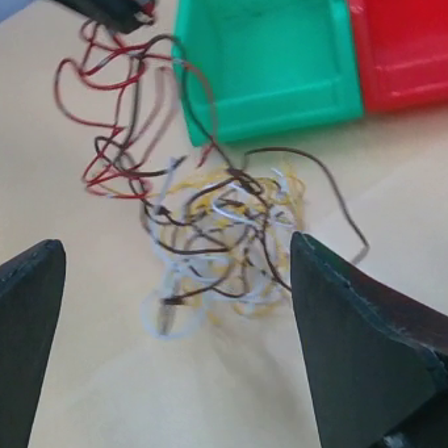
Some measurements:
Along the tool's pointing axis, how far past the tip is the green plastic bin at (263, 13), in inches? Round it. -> 13 inches
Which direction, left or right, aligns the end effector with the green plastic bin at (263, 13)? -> Right
